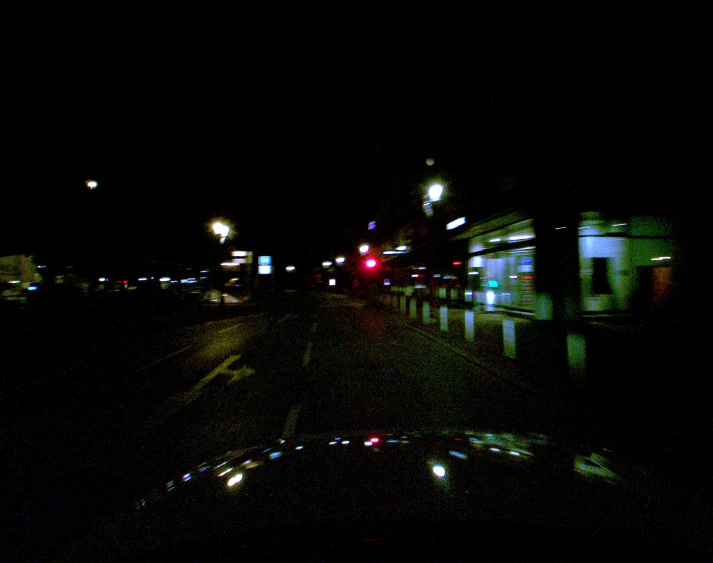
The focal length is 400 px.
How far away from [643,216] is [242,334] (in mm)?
13523

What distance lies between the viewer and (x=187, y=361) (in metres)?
8.66

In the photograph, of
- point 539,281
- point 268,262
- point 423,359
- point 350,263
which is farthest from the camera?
point 350,263

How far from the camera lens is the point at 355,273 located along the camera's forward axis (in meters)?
73.7

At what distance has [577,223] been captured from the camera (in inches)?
472

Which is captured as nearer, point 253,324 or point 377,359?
point 377,359

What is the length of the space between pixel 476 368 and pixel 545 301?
7.54 metres

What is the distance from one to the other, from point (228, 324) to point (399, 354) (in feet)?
33.4

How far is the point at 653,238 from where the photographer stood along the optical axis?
1219 centimetres

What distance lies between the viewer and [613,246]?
12805mm

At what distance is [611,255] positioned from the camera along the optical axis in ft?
41.7

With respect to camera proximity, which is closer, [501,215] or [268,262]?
[501,215]

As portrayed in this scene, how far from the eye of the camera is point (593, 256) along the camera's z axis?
44.4ft

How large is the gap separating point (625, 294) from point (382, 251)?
26.3m

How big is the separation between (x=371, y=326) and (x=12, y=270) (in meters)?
54.4

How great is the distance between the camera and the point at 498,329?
10.7m

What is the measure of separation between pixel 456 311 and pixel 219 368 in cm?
1166

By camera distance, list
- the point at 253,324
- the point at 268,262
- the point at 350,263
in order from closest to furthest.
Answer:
the point at 253,324 < the point at 268,262 < the point at 350,263

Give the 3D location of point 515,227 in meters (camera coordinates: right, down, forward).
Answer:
(6.53, -2.18, 15.80)

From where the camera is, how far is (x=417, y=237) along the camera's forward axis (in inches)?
946

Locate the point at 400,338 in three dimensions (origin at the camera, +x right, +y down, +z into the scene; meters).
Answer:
(1.16, 1.46, 10.33)

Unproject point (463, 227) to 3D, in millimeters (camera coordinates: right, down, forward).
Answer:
(4258, -2139, 15513)

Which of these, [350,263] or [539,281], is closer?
[539,281]
